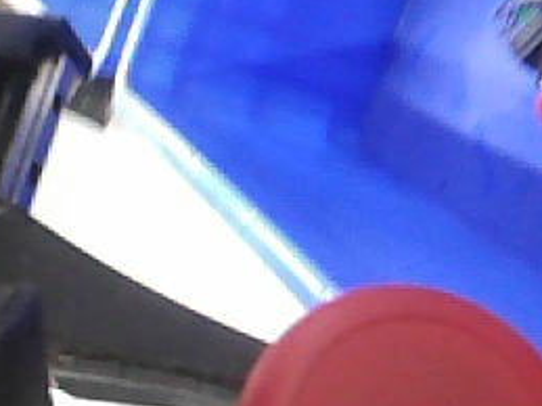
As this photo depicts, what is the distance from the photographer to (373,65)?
25.02 inches

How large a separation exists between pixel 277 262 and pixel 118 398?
22.1 centimetres

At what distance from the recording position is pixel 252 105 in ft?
2.006

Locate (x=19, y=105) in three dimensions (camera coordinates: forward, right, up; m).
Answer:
(0.195, -0.047, 0.018)

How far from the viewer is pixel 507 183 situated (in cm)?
52.2

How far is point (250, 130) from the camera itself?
1.941 ft

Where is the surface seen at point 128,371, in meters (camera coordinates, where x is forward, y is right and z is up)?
(0.163, -0.022, -0.025)

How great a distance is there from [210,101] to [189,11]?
55mm

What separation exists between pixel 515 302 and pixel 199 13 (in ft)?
0.799

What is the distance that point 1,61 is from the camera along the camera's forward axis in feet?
0.635

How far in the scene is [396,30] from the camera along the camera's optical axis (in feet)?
2.071

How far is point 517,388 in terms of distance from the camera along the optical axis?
0.108 meters

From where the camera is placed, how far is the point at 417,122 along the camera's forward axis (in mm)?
596

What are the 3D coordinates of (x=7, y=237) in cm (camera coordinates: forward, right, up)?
(16.7, -4.2, -0.5)

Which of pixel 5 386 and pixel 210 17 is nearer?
pixel 5 386

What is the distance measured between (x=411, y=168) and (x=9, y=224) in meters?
0.442

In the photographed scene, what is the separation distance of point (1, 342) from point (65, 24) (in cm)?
10.7

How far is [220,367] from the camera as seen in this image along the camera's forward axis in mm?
160

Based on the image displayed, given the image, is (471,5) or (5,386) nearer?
(5,386)
